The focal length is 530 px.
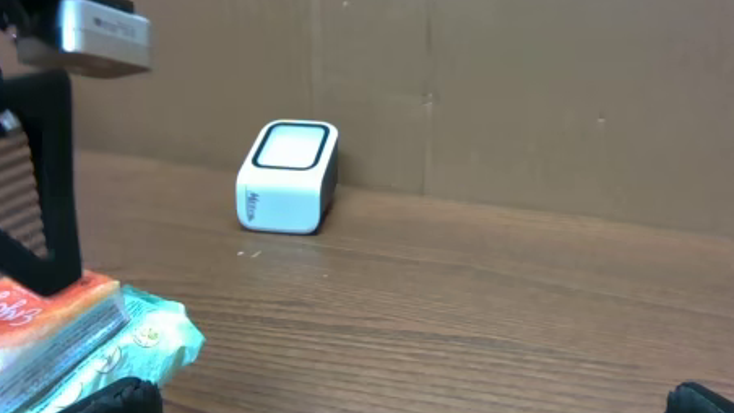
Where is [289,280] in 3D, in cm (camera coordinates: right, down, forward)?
(-6.8, 6.6, 47.8)

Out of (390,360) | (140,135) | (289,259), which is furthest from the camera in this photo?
(140,135)

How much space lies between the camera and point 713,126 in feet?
1.661

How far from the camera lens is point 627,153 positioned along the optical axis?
1.794 feet

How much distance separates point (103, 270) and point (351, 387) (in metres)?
0.279

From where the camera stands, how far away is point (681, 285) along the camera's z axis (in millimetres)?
455

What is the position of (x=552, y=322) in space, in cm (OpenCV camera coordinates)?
(15.0, 9.4, 41.3)

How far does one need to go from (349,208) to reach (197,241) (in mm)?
169

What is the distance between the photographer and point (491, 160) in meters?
0.607

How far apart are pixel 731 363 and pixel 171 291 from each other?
0.449 metres

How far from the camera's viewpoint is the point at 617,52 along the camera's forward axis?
0.515 meters

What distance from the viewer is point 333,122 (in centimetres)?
66.4

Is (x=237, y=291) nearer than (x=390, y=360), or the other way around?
(x=390, y=360)

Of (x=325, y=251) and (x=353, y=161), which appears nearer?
(x=325, y=251)

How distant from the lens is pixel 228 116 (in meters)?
0.720

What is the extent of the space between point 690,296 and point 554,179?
198mm

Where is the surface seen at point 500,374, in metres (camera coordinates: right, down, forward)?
(0.094, 0.118, 0.360)

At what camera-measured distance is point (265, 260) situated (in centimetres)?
51.3

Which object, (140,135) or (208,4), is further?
(140,135)

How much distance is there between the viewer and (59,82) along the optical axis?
197 mm

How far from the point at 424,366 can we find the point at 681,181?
367mm

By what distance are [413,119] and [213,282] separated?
0.294 meters

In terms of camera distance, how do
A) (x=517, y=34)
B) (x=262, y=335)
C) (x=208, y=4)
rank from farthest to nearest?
(x=208, y=4)
(x=517, y=34)
(x=262, y=335)
